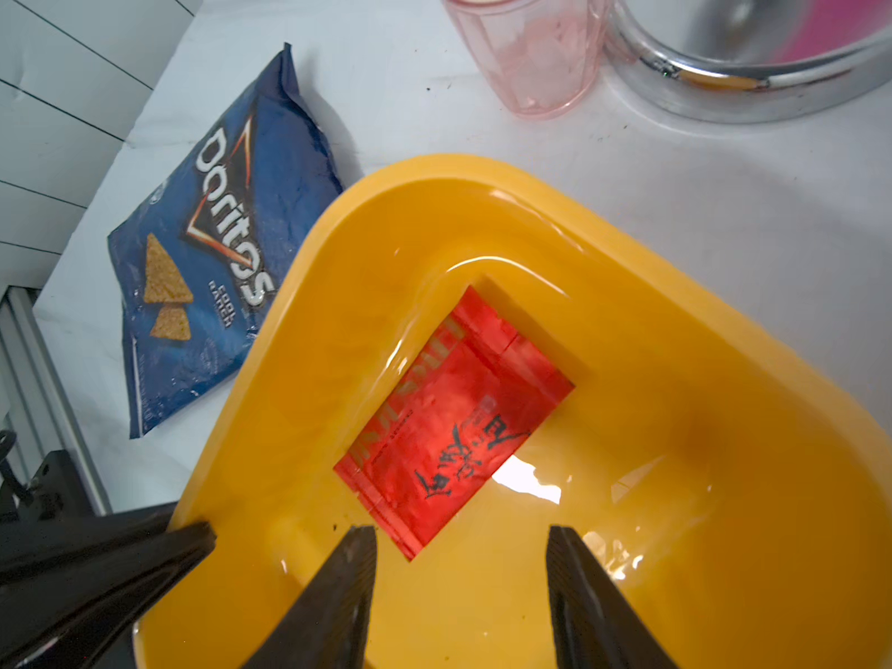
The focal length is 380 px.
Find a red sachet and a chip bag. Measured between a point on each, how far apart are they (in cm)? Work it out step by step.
Red sachet: at (480, 388), depth ~ 14.7 cm
Chip bag: at (205, 247), depth ~ 25.9 cm
Gap across the image ~ 20.0 cm
Depth gap = 25.9 - 14.7 = 11.2 cm
Total distance = sqrt(gap across the image**2 + depth gap**2) = sqrt(20.0**2 + 11.2**2) = 22.9 cm
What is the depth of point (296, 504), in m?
0.199
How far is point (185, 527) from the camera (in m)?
0.137
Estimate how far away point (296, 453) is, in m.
0.179
